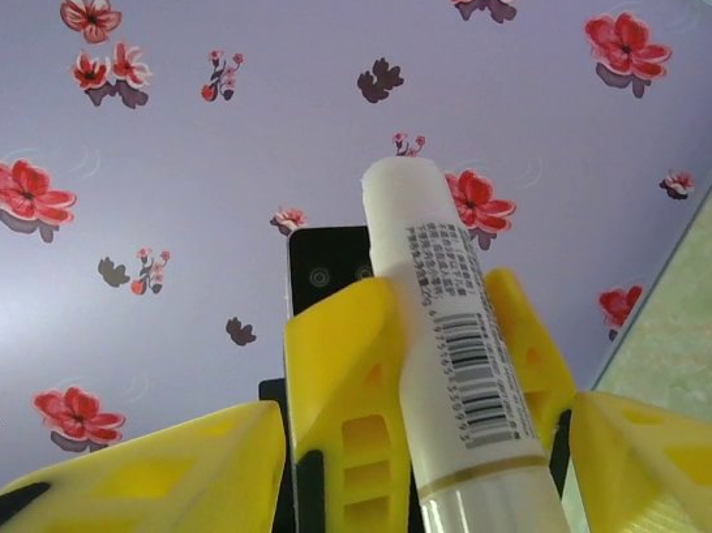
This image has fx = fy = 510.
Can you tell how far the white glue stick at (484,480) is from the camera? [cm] 8.5 cm
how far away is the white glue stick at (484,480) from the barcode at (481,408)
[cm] 1.2 cm
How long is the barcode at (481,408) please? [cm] 2.4 cm
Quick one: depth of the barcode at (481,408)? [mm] 92 mm
